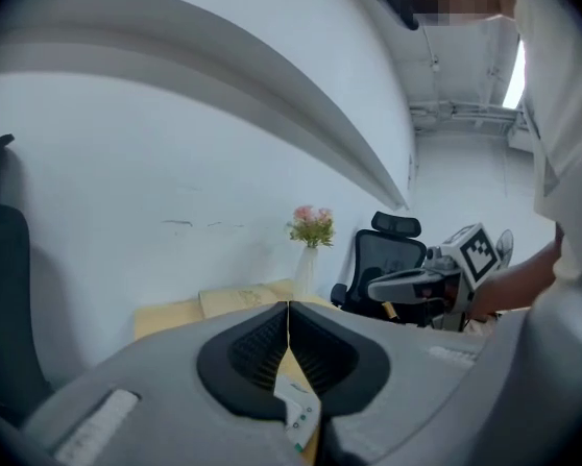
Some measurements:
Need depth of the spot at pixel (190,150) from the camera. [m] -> 0.348 m
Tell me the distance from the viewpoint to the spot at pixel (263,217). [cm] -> 56.9 cm
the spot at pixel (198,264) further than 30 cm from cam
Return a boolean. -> true
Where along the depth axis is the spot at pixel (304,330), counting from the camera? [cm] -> 8.2 cm
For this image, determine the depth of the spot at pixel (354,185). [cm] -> 102.0 cm
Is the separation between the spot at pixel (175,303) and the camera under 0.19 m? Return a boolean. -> false
